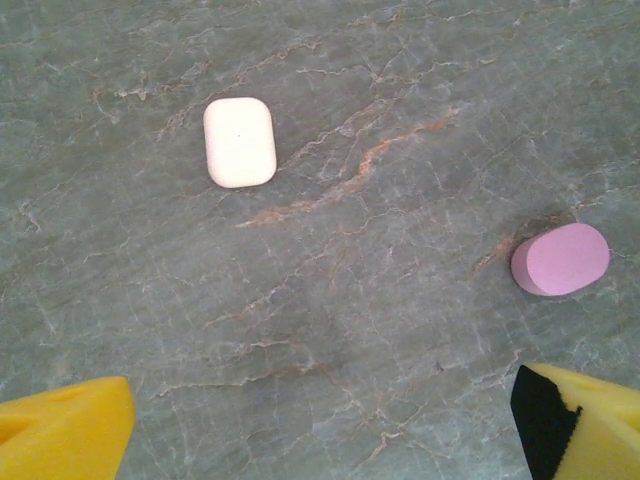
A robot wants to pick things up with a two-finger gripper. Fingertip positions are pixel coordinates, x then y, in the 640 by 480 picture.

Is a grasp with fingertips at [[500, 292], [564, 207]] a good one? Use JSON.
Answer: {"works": true}

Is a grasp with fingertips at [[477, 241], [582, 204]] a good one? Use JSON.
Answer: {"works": false, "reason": "slips"}

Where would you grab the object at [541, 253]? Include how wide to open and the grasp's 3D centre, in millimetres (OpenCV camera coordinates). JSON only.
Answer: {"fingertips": [[530, 219], [568, 303]], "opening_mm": 63, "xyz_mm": [163, 14, 271]}

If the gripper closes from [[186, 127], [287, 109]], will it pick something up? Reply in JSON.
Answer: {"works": true}

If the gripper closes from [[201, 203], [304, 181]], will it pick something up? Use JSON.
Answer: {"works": false, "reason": "slips"}

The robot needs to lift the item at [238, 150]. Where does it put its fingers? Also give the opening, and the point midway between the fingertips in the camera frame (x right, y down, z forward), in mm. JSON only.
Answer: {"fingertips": [[192, 152], [290, 142]], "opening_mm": 66, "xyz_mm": [-50, -64, 267]}

